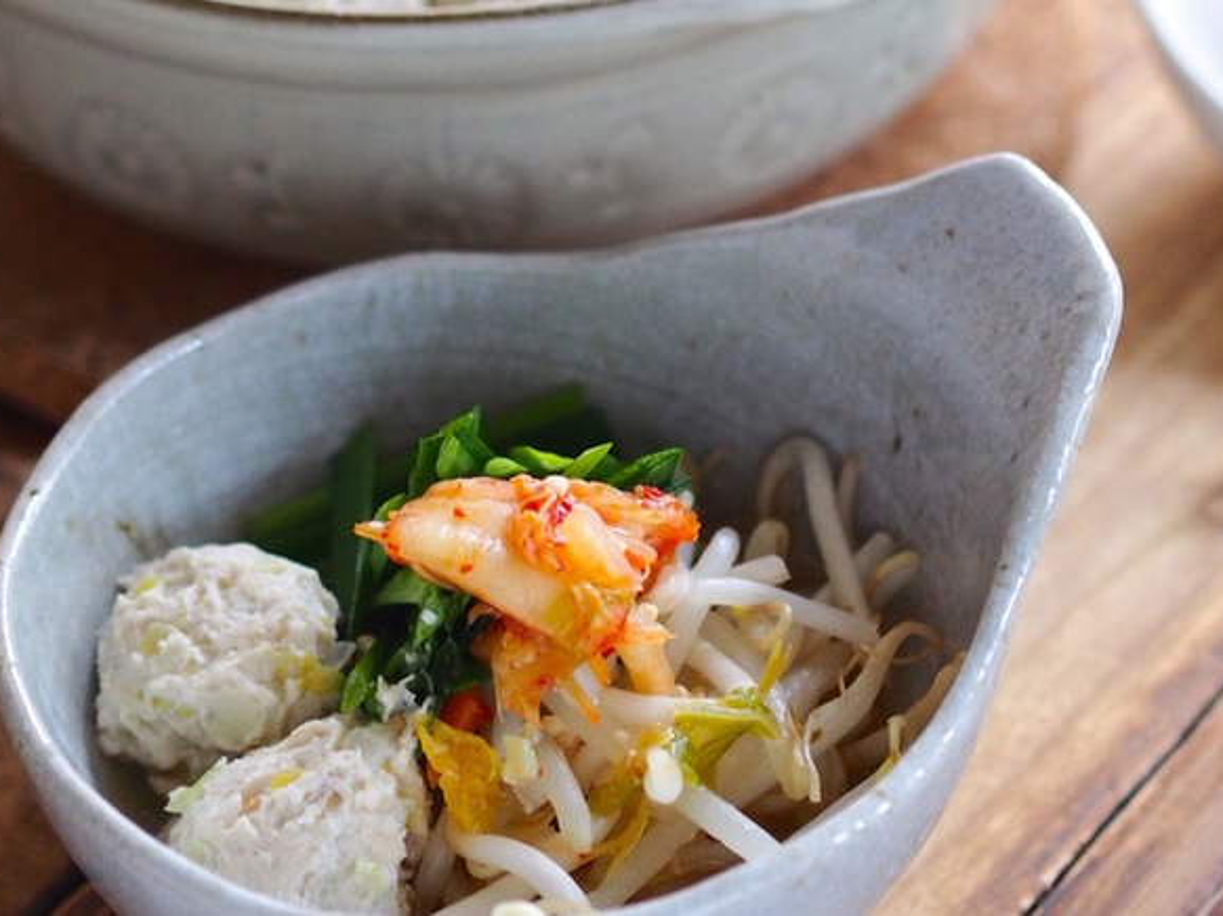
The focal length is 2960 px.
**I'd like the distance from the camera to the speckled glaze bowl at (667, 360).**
0.452 meters.

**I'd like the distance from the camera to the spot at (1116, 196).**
0.545 meters.

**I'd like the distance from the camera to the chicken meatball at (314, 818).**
0.382 meters.

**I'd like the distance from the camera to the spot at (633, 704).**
0.396 meters.

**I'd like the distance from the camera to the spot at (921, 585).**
0.427 meters.

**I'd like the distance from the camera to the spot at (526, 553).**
0.390 meters.

